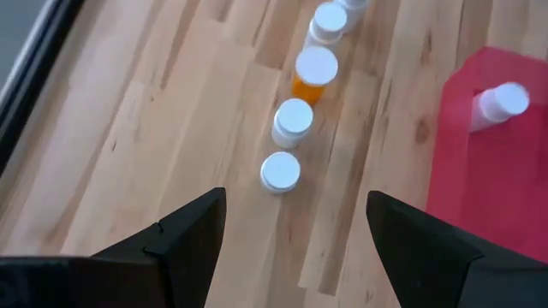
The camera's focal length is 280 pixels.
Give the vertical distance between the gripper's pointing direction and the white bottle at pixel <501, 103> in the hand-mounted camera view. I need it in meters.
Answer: 0.009 up
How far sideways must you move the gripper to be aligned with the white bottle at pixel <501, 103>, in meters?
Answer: 0.230 right
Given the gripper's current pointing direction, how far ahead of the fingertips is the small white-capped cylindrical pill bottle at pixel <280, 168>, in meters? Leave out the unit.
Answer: 0.151
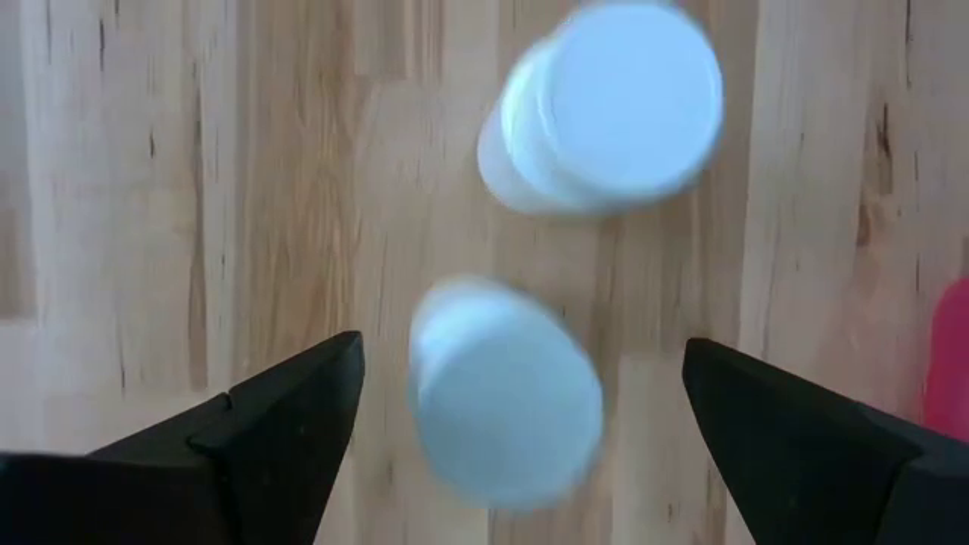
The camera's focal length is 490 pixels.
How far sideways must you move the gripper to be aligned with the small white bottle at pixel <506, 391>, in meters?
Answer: 0.007 left
